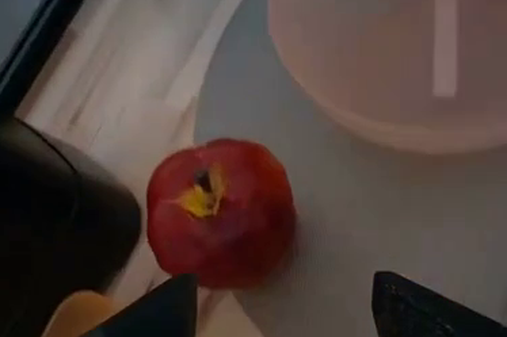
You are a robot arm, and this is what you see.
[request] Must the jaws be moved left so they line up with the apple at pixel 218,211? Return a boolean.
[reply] True
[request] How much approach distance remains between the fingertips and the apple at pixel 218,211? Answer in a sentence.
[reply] Measured along the approach axis, the fingertips are short of the apple at pixel 218,211 by 3.3 inches.
